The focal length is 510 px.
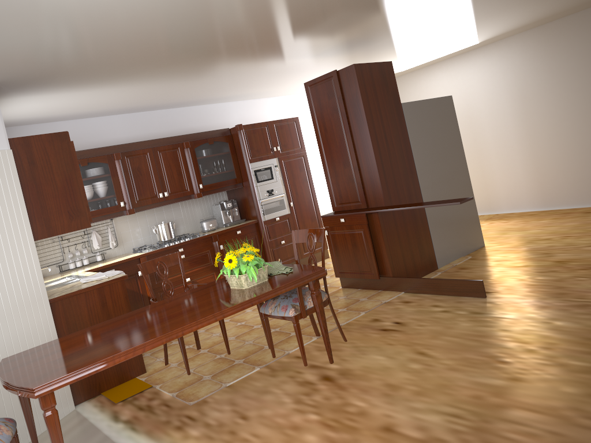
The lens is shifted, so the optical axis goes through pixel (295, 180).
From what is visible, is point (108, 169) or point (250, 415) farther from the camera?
point (108, 169)

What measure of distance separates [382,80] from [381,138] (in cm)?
60

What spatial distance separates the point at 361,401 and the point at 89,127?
177 inches

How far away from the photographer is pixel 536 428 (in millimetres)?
2264

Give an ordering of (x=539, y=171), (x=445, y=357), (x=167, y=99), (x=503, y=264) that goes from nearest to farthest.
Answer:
(x=445, y=357)
(x=503, y=264)
(x=167, y=99)
(x=539, y=171)

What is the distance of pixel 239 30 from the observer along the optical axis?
3.80 m

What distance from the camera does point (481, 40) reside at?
22.2ft

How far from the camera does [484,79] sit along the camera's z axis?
7.43m

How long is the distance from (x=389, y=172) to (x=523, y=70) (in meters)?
3.30

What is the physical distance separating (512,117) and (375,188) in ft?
11.1

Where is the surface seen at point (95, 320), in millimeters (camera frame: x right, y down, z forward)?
(-1547, 1081, 3947)

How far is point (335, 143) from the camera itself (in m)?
5.20

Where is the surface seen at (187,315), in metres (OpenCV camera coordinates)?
(-0.54, 0.68, 2.55)

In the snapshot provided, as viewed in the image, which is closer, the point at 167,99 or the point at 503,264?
the point at 503,264

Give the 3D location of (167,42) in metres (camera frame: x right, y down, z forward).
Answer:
(-0.92, -1.00, 3.68)

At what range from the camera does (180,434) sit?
9.73ft

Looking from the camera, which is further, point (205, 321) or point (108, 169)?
point (108, 169)

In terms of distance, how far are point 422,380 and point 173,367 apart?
212 centimetres

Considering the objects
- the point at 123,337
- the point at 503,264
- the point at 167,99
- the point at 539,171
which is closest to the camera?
the point at 123,337

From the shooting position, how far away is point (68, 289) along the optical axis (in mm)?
4070

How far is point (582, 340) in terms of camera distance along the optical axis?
2998mm

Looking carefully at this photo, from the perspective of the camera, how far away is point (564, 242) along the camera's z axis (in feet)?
17.1

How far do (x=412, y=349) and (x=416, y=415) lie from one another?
841 millimetres
